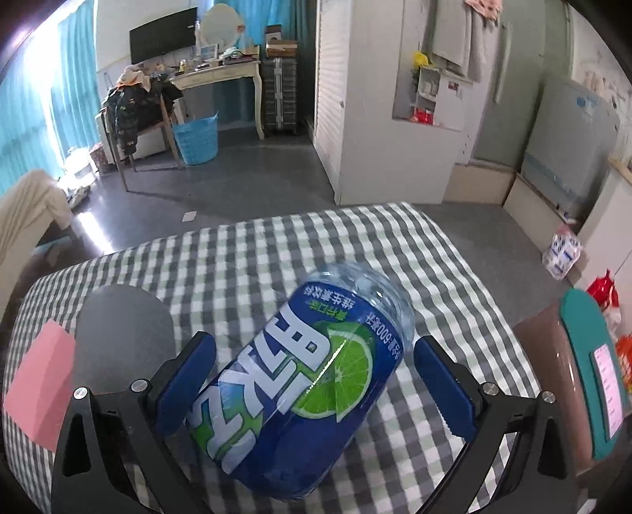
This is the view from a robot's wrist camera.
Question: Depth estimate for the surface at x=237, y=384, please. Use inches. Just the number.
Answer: 3.2

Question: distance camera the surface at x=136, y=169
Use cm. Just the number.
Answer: 158.6

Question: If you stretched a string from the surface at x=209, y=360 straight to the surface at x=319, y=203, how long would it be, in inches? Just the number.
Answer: 45.4

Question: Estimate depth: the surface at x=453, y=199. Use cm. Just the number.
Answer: 123.4

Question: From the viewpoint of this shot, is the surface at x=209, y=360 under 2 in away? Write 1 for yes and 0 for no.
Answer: 0

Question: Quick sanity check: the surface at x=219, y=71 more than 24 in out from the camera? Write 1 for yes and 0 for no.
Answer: 1

